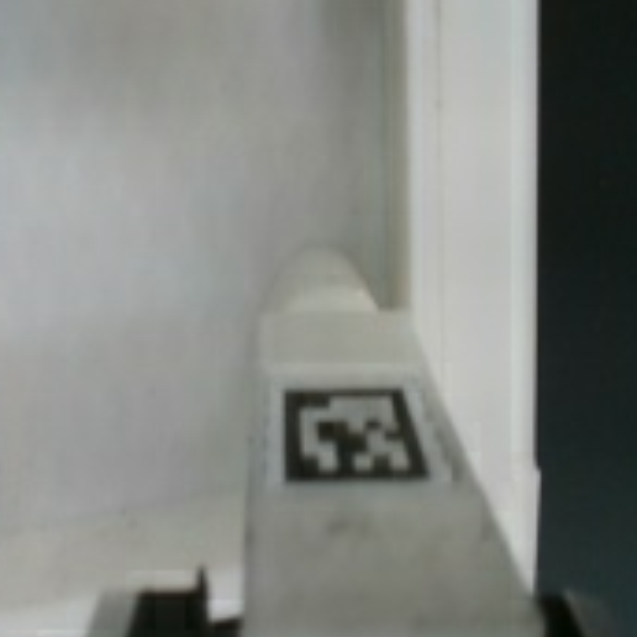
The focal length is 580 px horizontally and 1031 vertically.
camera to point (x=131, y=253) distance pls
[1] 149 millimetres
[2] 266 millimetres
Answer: [1] 149 millimetres
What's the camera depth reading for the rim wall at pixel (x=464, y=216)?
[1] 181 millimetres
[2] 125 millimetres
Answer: [2] 125 millimetres
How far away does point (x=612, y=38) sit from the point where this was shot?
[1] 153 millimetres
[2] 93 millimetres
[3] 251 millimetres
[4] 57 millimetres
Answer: [1] 153 millimetres
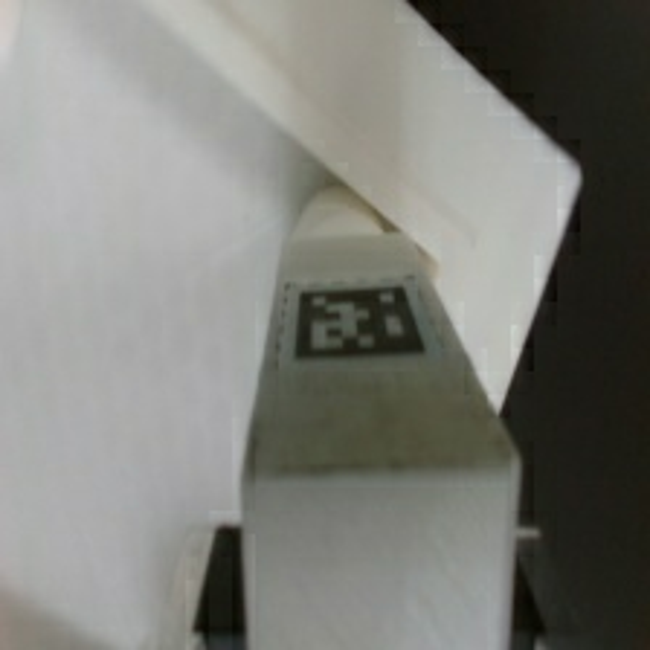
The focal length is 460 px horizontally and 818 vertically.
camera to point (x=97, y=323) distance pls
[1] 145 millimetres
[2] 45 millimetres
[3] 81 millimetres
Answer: [1] 145 millimetres
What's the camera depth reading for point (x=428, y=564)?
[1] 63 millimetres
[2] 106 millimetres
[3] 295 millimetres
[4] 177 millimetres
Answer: [1] 63 millimetres
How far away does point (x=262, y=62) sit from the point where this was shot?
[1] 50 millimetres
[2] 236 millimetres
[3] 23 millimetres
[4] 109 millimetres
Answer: [4] 109 millimetres
